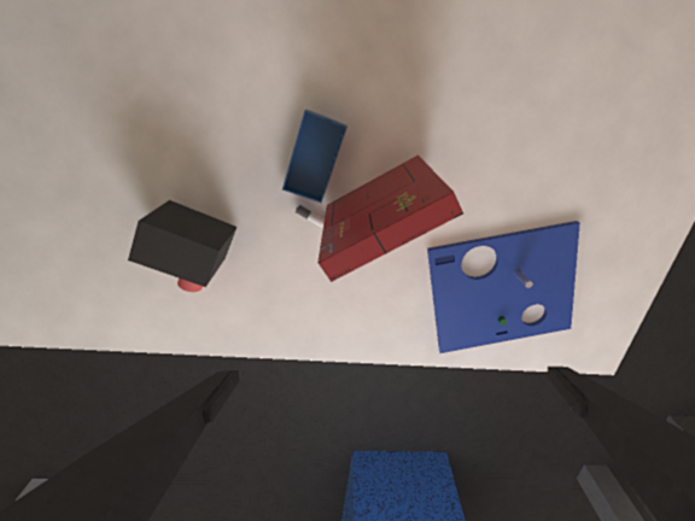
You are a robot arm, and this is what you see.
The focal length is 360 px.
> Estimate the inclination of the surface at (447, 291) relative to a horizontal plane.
0 deg
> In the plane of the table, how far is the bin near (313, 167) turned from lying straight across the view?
71 deg
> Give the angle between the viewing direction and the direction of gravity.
26 deg
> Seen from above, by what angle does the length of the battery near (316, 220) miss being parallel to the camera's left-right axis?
32 deg
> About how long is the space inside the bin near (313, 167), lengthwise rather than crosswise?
0.08 m
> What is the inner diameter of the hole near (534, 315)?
0.04 m
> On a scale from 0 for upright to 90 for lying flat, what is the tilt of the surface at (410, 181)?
0 deg
